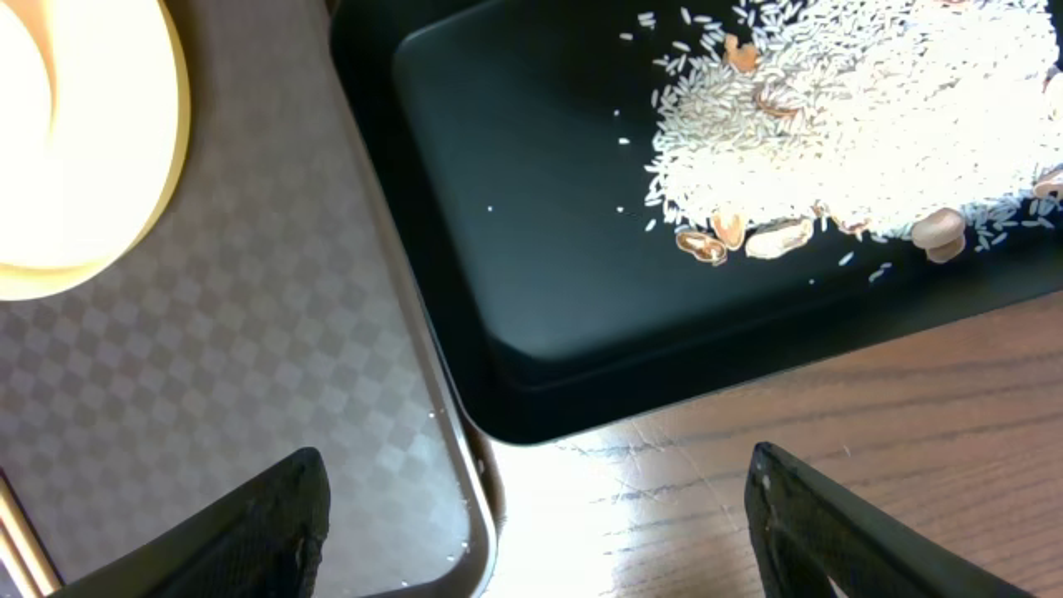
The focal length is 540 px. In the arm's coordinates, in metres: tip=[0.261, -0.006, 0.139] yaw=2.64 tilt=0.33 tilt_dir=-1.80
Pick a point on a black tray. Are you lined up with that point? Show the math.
Black tray: pixel (595, 329)
Going straight down, the gripper lands at: (558, 338)
Gap right in the picture ≈ 0.016 m
Gap up in the picture ≈ 0.004 m
Picture right, in the arm's axes = (cos(yaw), sin(yaw)) = (cos(2.64), sin(2.64)) = (-0.877, 0.481)
Picture up, in the arm's axes = (-sin(yaw), cos(yaw)) = (-0.481, -0.877)
Move = gap right × picture right + gap up × picture up = 0.016 × (-0.877, 0.481) + 0.004 × (-0.481, -0.877) = (-0.016, 0.004) m
Goal = tip + move = (0.261, -0.006) + (-0.016, 0.004) = (0.245, -0.002) m
Length of the move = √((-0.016)² + 0.004²) = 0.016 m
Lined up (within 0.02 m)? 0.016 < 0.02, so yes
